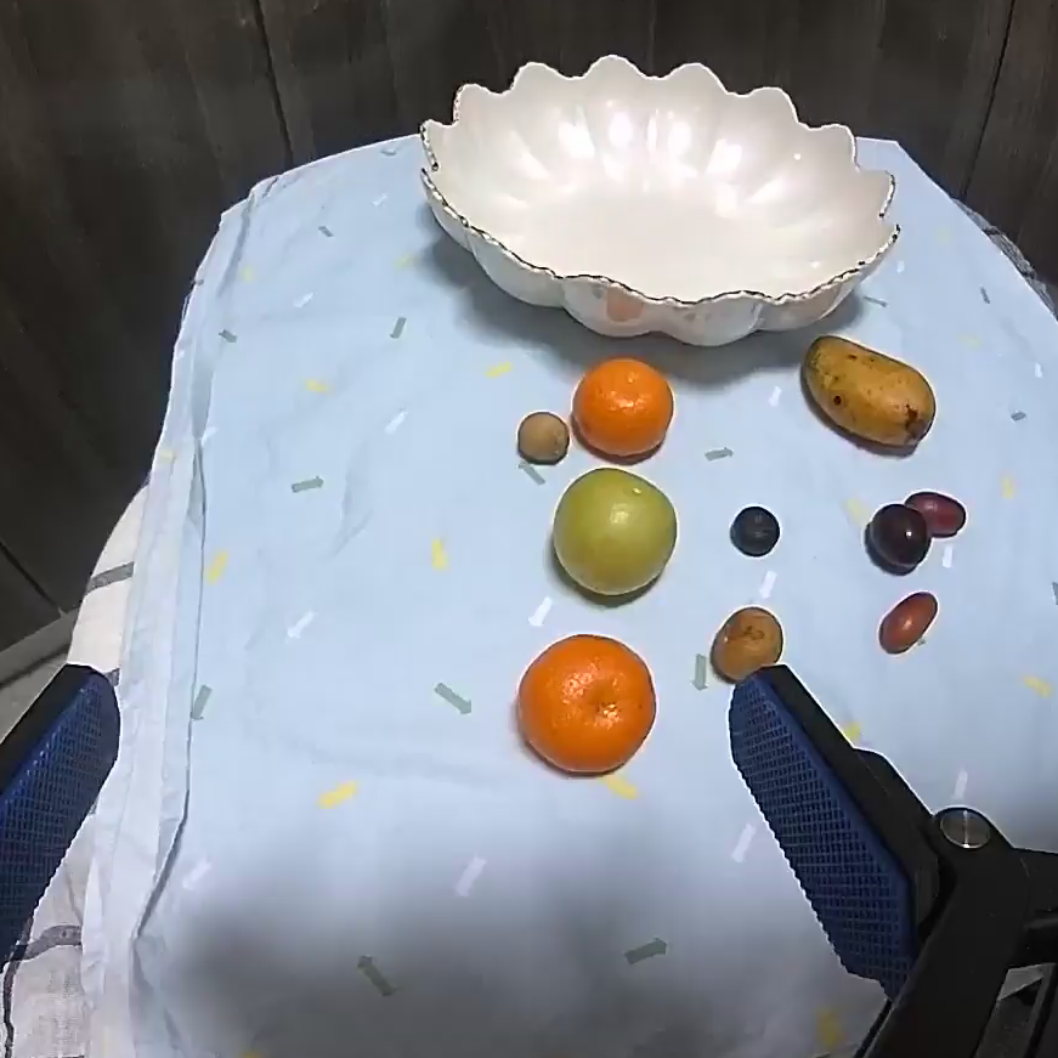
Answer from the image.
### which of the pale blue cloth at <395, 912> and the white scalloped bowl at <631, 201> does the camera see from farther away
The white scalloped bowl lies farther out.

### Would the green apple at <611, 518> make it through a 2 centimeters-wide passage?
No.

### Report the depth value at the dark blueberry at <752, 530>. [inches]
I'd say 11.4 inches.

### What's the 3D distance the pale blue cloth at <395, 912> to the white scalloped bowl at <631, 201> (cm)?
Roughly 42.8 centimeters.

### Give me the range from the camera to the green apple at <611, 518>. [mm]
I'd say 263 millimeters.

